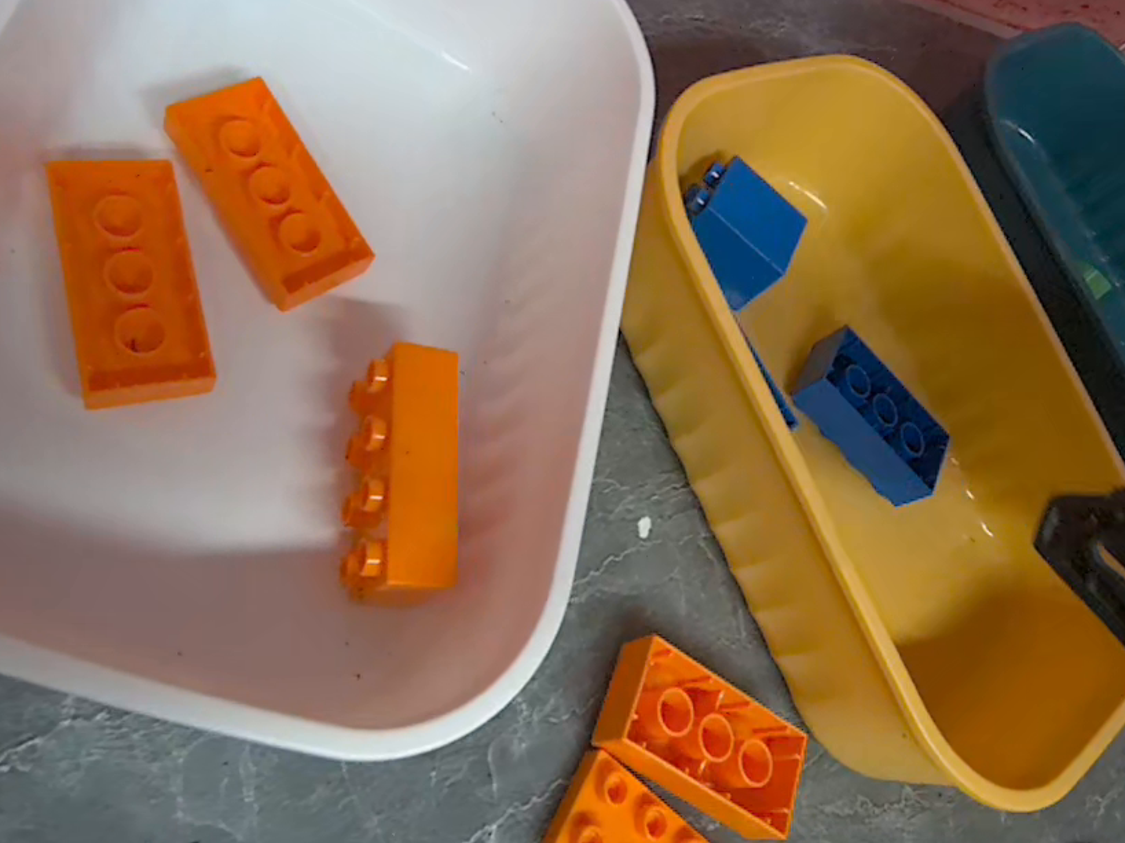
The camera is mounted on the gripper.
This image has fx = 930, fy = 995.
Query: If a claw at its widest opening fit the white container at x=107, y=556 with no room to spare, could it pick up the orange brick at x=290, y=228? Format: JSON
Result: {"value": "yes"}
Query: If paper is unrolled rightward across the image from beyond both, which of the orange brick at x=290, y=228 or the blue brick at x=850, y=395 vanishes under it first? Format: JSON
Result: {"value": "the orange brick"}
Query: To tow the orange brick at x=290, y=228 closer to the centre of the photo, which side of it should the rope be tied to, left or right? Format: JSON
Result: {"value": "right"}
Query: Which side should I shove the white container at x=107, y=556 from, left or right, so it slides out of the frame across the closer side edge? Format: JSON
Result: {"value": "right"}
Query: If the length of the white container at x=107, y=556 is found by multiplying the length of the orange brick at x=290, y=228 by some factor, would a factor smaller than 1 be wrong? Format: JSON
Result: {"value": "yes"}
